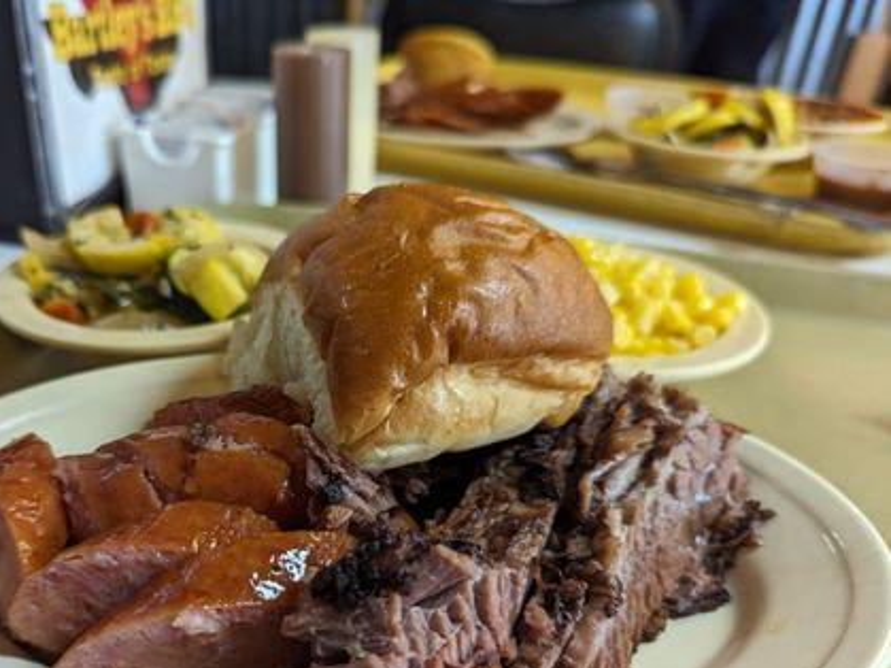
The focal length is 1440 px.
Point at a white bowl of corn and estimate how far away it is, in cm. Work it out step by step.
Position in the image: (673, 313)
Opposite edges: (570, 241), (755, 356)
Apparent size = sqrt((755 - 570)^2 + (356 - 241)^2) = 218 px
True size ≈ 7.8 cm
Distance = focal length * true size / apparent size = 1440 * 7.8 / 218 = 51.5 cm
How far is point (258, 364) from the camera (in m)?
0.435
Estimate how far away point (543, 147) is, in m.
0.690
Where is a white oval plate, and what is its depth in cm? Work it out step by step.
Position in the image: (115, 339)
Opposite edges: (7, 328), (281, 241)
Apparent size = sqrt((281 - 7)^2 + (328 - 241)^2) = 287 px
True size ≈ 9.5 cm
Distance = focal length * true size / apparent size = 1440 * 9.5 / 287 = 47.7 cm
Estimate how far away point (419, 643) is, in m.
0.337
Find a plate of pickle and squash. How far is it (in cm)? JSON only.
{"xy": [135, 281], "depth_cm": 52.3}
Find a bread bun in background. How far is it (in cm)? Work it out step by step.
Position in the image: (424, 324)
Opposite edges: (237, 328), (611, 324)
Apparent size = sqrt((611 - 237)^2 + (328 - 324)^2) = 374 px
True size ≈ 10.2 cm
Distance = focal length * true size / apparent size = 1440 * 10.2 / 374 = 39.3 cm
